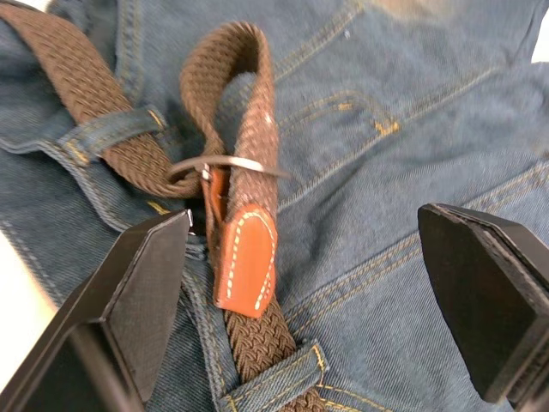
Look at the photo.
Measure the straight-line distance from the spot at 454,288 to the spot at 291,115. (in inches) about 5.6 in
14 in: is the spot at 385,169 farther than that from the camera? nope
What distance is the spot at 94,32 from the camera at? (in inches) about 7.5 in
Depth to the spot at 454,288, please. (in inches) about 3.1 in
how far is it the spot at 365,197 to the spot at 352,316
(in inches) about 2.5 in
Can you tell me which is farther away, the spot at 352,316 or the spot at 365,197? the spot at 365,197
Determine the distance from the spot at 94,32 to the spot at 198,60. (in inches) about 3.6 in
